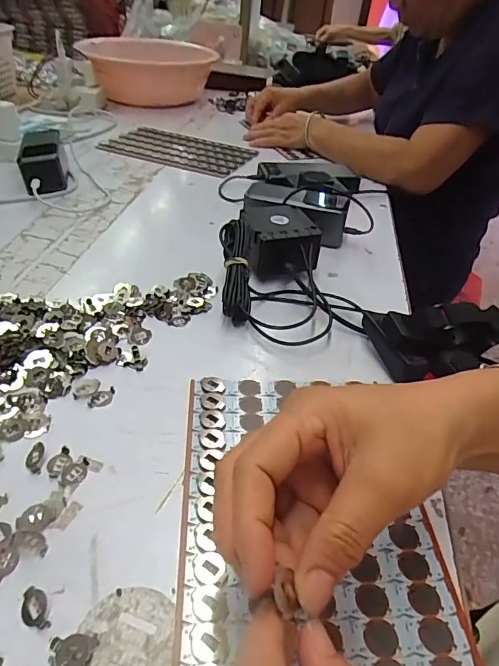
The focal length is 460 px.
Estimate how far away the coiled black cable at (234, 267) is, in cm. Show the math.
Opposite edges: (232, 219), (237, 326)
Real size ≈ 10.6 cm
Size in the image = sqrt((237 - 232)^2 + (326 - 219)^2) = 107 px
Depth = focal length * real size / size in the image = 460 * 10.6 / 107 = 45.6 cm
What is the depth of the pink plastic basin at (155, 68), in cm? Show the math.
Opposite edges: (75, 49), (218, 54)
Real size ≈ 35.8 cm
Size in the image = sqrt((218 - 75)^2 + (54 - 49)^2) = 143 px
Depth = focal length * real size / size in the image = 460 * 35.8 / 143 = 115.2 cm
